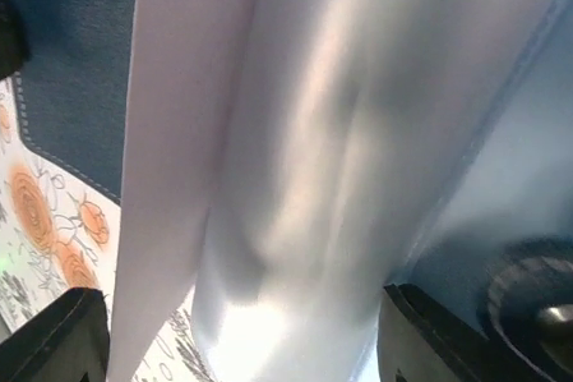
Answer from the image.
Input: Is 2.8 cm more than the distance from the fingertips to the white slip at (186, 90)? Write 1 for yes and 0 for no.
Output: 0
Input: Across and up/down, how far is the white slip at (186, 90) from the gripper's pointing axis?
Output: 1.0 cm left, 3.9 cm up
